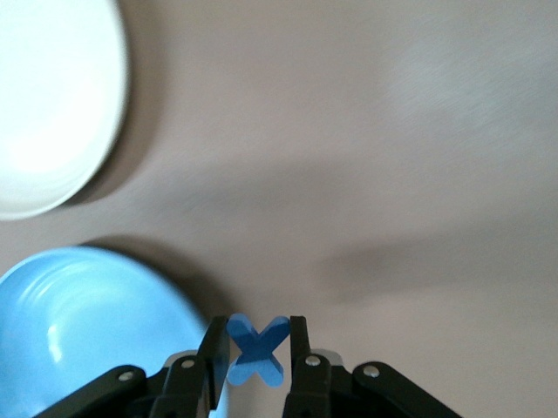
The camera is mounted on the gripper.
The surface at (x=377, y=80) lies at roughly 0.193 meters from the camera.
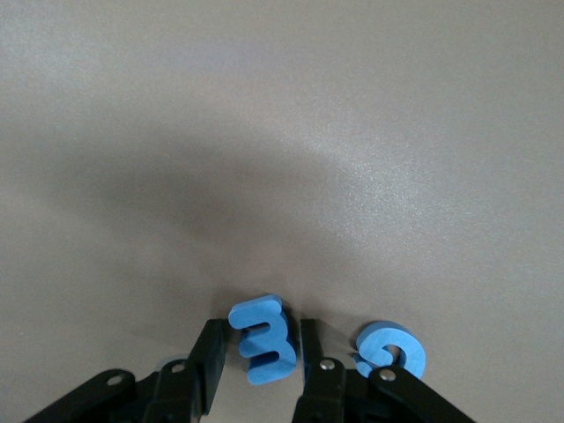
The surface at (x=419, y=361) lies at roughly 0.147 meters from the camera.
